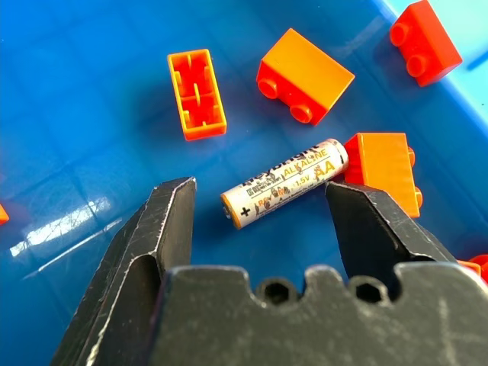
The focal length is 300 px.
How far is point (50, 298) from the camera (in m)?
0.109
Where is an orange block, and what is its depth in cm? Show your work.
Pixel: (385, 168)
Edges: (343, 175), (413, 175)
Size in pixels = 413 - 343 = 70 px
Actual size ≈ 2.6 cm
Distance = focal length × actual size / size in pixels = 300 × 2.6 / 70 = 11.1 cm
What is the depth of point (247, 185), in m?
0.113
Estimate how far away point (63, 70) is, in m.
0.134
